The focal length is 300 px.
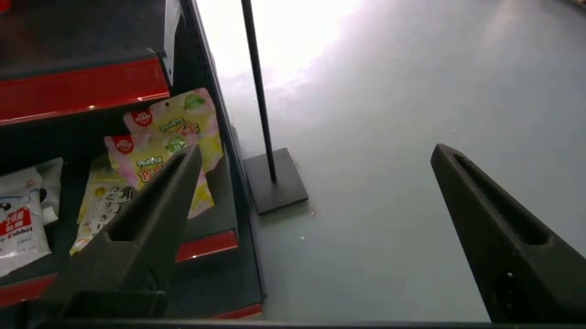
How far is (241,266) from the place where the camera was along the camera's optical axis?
3.255 feet

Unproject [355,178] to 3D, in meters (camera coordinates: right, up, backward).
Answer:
(0.269, -0.055, -1.291)

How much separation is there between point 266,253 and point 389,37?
1.477 m

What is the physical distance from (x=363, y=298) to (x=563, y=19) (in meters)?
2.206

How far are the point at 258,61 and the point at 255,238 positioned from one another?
25.17 inches

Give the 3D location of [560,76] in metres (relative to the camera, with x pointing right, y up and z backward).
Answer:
(1.456, 0.491, -1.641)

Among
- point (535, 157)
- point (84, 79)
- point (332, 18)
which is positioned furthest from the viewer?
point (332, 18)

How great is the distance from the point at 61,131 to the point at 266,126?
0.563 metres

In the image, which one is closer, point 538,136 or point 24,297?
point 24,297

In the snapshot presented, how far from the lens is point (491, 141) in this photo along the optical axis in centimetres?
139.8

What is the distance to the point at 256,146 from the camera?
4.617 feet

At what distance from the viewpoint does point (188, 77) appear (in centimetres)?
68.0

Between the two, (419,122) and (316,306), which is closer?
(316,306)

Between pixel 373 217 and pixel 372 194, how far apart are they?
0.103 meters

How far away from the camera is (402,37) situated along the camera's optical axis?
5.978 ft

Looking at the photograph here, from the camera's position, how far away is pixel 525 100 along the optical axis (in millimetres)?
1541

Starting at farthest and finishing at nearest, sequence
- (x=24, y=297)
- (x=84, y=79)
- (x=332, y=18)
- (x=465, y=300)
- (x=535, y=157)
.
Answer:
(x=332, y=18), (x=535, y=157), (x=465, y=300), (x=24, y=297), (x=84, y=79)

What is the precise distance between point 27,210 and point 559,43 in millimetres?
2572

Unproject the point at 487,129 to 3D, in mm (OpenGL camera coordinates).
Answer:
(929, 176, -1436)

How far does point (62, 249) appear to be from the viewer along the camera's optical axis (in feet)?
2.054

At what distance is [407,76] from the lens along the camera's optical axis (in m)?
1.637

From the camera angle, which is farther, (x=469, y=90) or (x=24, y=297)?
(x=469, y=90)

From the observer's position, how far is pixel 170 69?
0.318 meters
